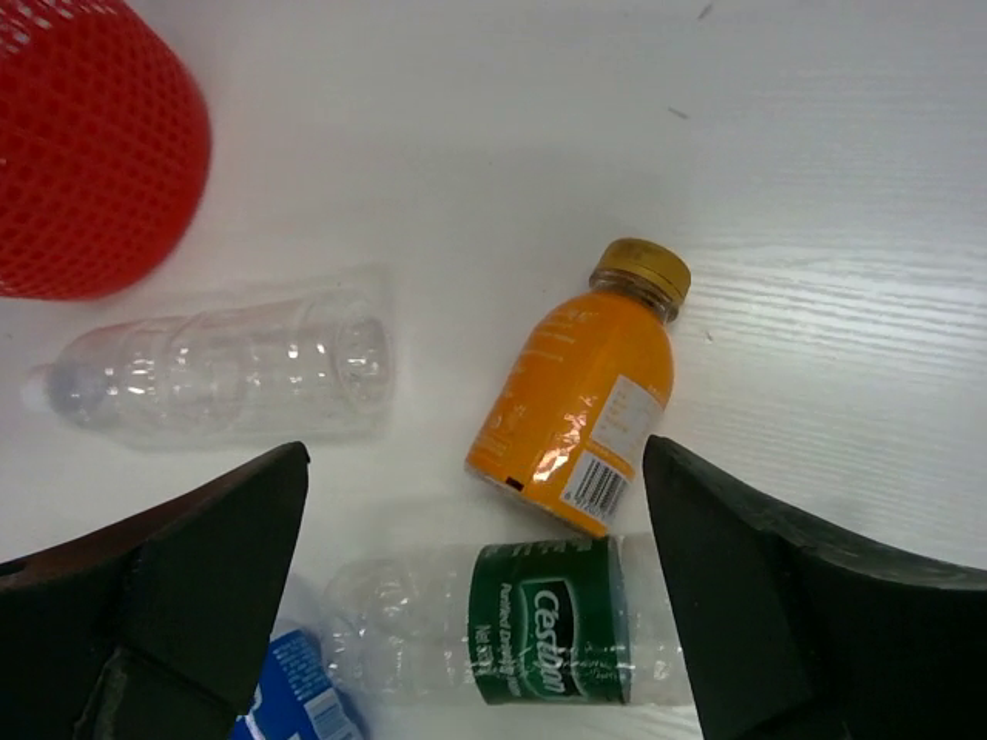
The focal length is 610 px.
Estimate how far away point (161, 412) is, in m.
0.340
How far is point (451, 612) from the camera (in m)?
0.294
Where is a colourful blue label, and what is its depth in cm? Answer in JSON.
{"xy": [299, 705], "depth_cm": 26.6}
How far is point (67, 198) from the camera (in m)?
0.284
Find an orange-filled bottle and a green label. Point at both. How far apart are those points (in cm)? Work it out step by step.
Orange-filled bottle: pixel (577, 409), depth ≈ 22.1 cm
Green label: pixel (546, 602), depth ≈ 22.3 cm
Difference across the image ≈ 7.2 cm
Depth difference = 22.3 - 22.1 = 0.2 cm
Straight-line distance = √(difference across the image² + depth difference²) = √(7.2² + 0.2²) = 7.2 cm
